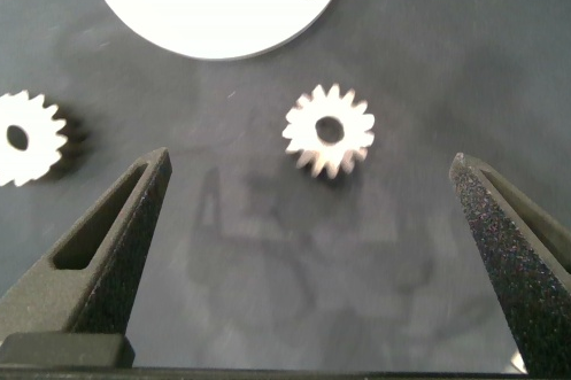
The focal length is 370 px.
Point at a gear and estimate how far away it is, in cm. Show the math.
Position in the image: (330, 149)
Edges: (295, 106), (364, 158)
Apparent span = √((364 - 295)² + (158 - 106)²) = 86 px
Real span ≈ 4.2 cm
Depth = focal length · real span / apparent span = 370 · 4.2 / 86 = 18.1 cm
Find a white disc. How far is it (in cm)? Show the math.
Position in the image: (215, 14)
Edges: (116, 13), (321, 13)
Apparent span = 321 - 116 = 205 px
Real span ≈ 10.5 cm
Depth = focal length · real span / apparent span = 370 · 10.5 / 205 = 19.0 cm
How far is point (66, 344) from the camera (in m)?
0.060
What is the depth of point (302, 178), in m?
0.200
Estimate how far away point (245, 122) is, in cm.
19.9
